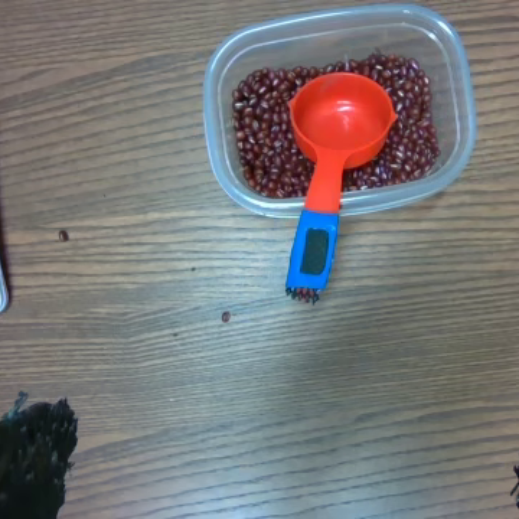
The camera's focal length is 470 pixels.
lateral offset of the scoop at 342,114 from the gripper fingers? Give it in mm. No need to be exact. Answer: Right: 24 mm.
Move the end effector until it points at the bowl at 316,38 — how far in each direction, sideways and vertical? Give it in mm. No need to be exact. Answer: Right: 6 mm / up: 75 mm.
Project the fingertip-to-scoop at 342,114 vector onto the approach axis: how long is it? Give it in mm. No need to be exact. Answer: 254 mm.
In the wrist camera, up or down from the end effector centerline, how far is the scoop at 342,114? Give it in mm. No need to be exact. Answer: Up: 28 mm.
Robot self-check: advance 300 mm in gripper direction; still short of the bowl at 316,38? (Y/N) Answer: N.
